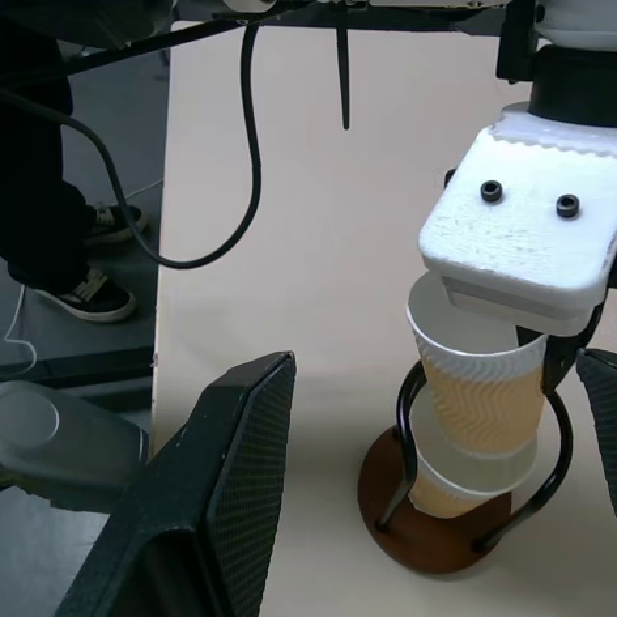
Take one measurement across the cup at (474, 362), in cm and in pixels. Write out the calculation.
True size ≈ 5.3 cm
Opposite edges: (428, 376), (546, 341)
Apparent size = √((546 − 428)² + (376 − 341)²) = 123 px
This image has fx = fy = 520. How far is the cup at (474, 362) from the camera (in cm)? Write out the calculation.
Depth = focal length × true size ÷ apparent size = 520 × 5.3 ÷ 123 = 22.4 cm
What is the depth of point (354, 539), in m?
0.342
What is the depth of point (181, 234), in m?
0.469
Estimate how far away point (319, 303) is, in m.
0.448
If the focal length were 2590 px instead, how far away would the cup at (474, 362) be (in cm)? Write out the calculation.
Depth = focal length × true size ÷ apparent size = 2590 × 5.3 ÷ 123 = 111.6 cm
